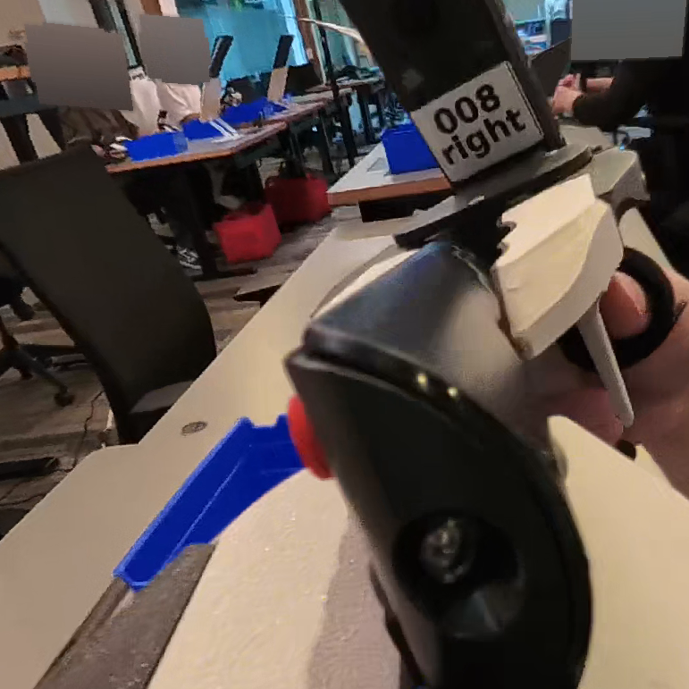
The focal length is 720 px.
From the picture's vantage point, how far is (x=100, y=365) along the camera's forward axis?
1414mm

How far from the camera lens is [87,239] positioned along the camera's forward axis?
1548 millimetres

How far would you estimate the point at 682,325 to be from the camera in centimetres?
26.5

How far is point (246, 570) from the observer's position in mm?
90

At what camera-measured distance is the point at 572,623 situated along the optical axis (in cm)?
6.1

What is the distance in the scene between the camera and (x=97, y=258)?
5.058ft

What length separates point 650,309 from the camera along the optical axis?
0.677 feet

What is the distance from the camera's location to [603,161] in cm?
22.3

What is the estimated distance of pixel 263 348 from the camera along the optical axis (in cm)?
123.8
